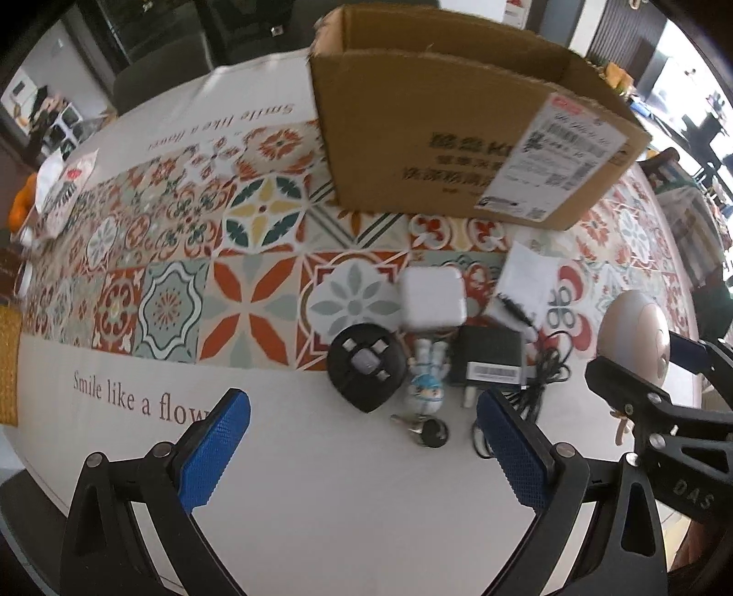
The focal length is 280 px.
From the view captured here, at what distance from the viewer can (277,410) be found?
0.647 ft

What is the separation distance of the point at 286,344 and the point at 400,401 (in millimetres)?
96

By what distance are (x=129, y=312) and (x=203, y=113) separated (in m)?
0.335

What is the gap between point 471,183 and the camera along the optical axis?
0.183 metres

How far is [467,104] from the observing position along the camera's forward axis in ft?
0.382

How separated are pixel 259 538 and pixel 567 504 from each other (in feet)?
0.765

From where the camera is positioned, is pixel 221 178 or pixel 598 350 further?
pixel 221 178

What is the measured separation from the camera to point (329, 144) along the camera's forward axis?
0.158 m

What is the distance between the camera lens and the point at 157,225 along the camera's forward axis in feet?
0.831

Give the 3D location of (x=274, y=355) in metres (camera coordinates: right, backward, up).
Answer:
(-0.069, -0.209, -0.034)

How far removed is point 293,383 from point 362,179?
0.161 m

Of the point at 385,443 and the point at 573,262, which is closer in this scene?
the point at 385,443

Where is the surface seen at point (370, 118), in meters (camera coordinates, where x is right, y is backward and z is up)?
(0.004, -0.136, 0.112)

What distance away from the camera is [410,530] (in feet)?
0.548

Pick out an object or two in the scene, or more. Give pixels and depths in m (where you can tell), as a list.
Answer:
- black round cable reel (367,366)
- black power adapter (487,362): 0.172 m
- white paper packet (527,280): 0.199 m
- printed bag (64,188)
- dark key (425,428): 0.183 m
- white square charger (432,298): 0.187 m

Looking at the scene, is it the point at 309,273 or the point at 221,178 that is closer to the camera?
the point at 309,273

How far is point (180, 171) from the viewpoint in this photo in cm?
27.7

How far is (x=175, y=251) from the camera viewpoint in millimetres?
241
